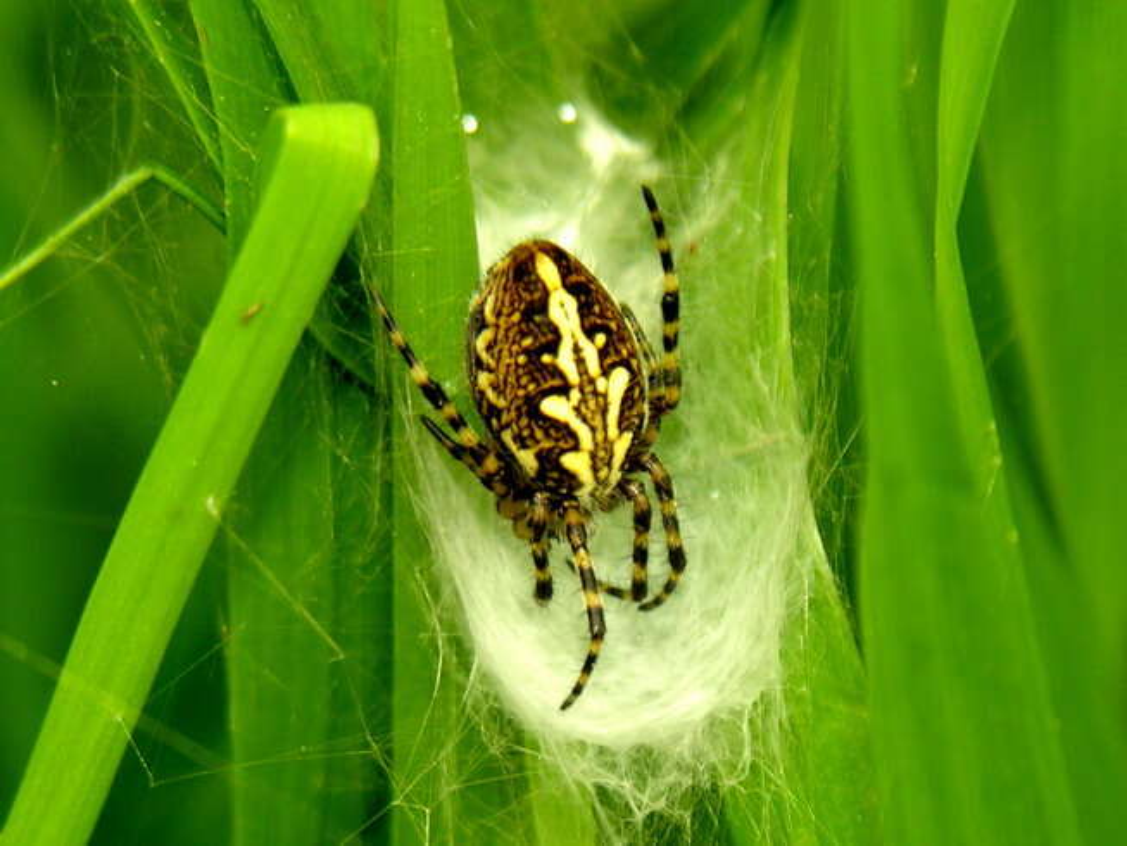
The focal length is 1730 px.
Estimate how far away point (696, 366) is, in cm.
8.2
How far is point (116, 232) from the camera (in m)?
0.073
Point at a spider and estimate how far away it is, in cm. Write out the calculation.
Position in the image: (565, 415)
Opposite edges: (534, 244), (575, 700)
Size in the image = √((575 - 534)² + (700 - 244)²) = 458 px
Physical size ≈ 2.0 cm
Distance from the camera = focal length · physical size / size in the image = 1730 · 2.0 / 458 = 7.6 cm
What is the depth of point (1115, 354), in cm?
7.3
